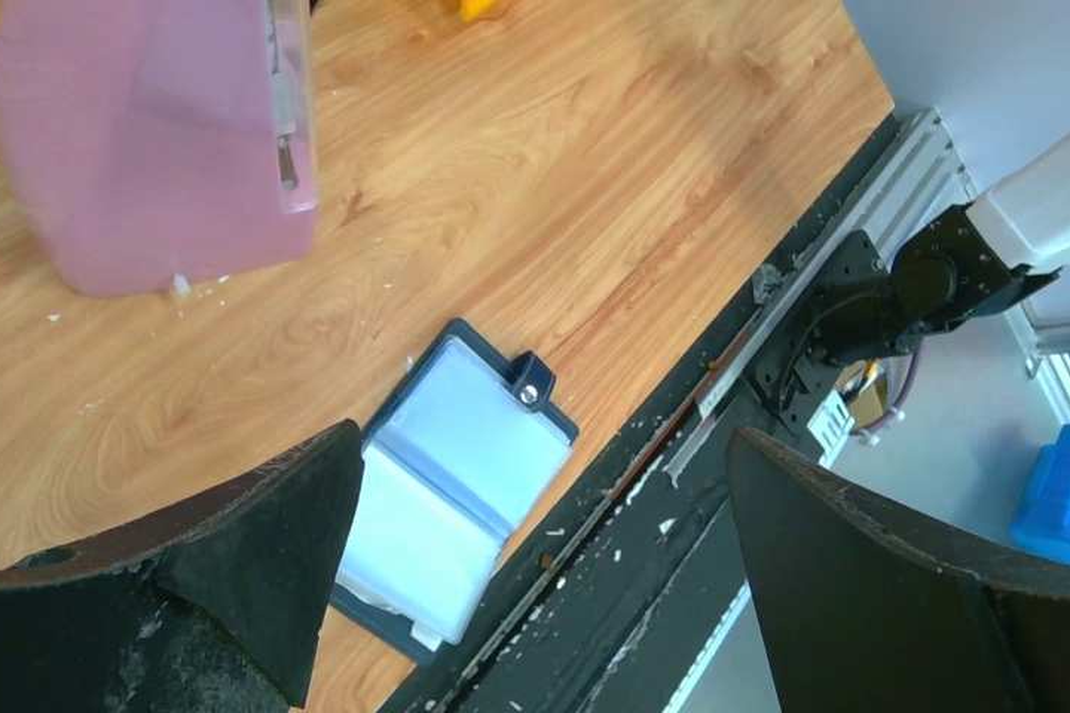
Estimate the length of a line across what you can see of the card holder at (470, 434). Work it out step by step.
Actual size ≈ 16.3 cm
Edges: (359, 622), (517, 358)
Size in pixels = √((517 − 359)² + (622 − 358)²) = 308 px
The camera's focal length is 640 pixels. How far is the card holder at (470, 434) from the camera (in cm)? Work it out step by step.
Depth = focal length × actual size / size in pixels = 640 × 16.3 / 308 = 33.9 cm
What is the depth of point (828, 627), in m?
0.10
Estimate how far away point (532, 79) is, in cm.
40.6
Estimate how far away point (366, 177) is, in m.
0.34
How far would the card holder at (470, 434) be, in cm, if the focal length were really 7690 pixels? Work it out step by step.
Depth = focal length × actual size / size in pixels = 7690 × 16.3 / 308 = 407.0 cm
